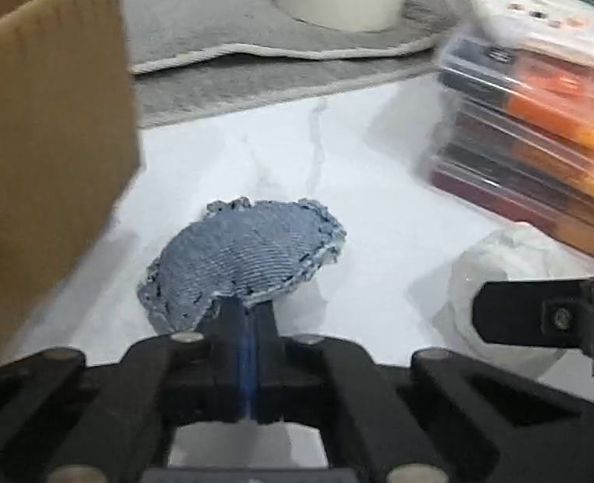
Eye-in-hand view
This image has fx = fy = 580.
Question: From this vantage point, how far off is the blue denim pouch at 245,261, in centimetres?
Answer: 15.7 cm

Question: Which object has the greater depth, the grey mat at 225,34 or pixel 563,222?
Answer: the grey mat at 225,34

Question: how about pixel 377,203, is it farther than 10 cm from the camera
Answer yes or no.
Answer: yes

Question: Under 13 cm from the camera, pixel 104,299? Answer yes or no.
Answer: no

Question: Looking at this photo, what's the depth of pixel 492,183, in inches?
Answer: 9.2 in

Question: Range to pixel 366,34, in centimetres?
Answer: 33.8 cm

